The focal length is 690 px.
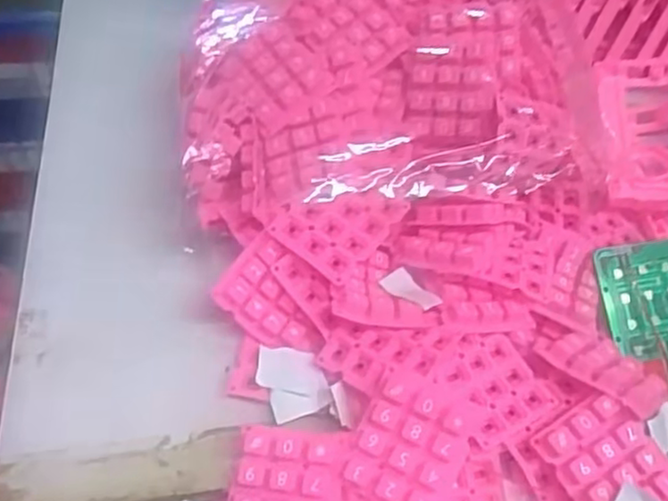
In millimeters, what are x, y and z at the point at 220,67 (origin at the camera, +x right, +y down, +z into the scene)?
(-66, -106, 397)

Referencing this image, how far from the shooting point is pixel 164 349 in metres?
0.366

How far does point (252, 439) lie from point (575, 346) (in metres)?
0.172

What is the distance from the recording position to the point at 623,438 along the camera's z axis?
326 millimetres

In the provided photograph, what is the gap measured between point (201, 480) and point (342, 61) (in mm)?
231

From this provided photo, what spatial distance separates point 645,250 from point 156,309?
10.88 inches

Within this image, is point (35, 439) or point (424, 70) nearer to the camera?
point (35, 439)

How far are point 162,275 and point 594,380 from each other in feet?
0.782

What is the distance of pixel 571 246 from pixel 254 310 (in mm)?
183

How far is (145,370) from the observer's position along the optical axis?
358 millimetres

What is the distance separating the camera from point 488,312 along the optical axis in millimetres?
351

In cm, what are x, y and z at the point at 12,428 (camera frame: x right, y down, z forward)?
(-15.3, 8.5, 33.1)

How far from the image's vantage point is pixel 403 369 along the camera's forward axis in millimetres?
330

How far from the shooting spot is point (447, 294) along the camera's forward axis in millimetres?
361

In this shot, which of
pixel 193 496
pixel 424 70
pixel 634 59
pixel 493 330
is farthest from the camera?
pixel 634 59

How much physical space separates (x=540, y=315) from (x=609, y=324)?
38 millimetres

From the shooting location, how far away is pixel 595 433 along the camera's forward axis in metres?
0.328

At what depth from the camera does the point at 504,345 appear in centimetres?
35.4

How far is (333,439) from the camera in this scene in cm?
32.2

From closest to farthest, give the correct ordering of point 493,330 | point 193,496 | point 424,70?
point 193,496, point 493,330, point 424,70

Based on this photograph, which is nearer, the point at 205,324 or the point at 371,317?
the point at 371,317

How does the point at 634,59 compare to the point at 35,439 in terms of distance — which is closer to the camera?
the point at 35,439

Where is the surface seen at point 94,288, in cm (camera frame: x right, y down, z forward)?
(-13.5, 2.2, 39.0)
